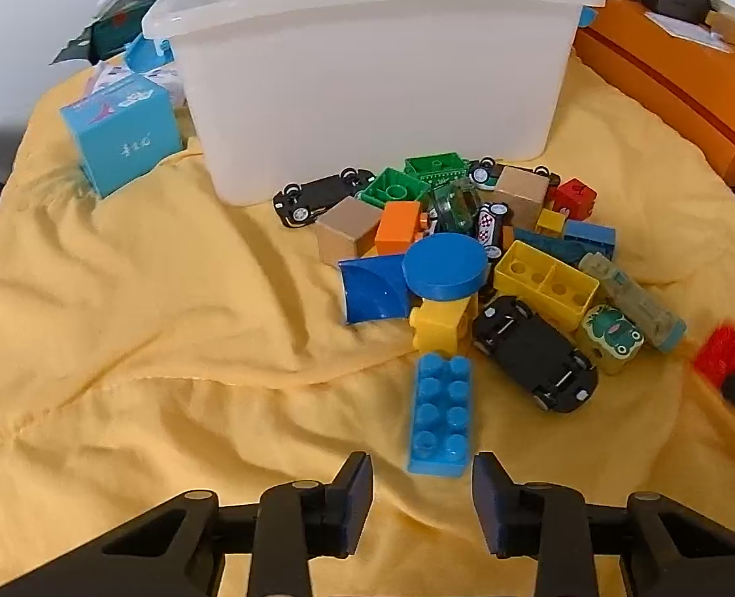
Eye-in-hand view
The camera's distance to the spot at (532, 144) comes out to 0.325 metres.
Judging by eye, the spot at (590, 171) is 0.318 metres from the camera.
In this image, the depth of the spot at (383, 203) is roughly 0.271 metres.
